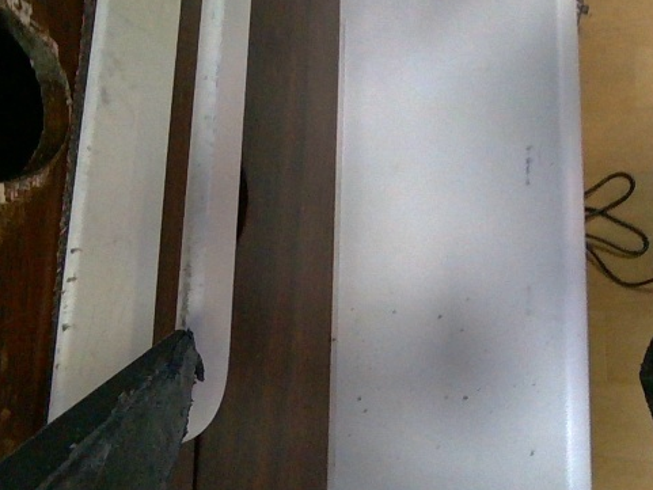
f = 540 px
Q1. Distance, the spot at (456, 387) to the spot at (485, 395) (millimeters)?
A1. 14 mm

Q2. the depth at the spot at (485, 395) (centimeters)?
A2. 25.0 cm

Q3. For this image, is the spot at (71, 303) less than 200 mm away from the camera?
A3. yep

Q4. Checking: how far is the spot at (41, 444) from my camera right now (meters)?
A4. 0.071 m

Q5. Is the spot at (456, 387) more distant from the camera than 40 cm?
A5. nope

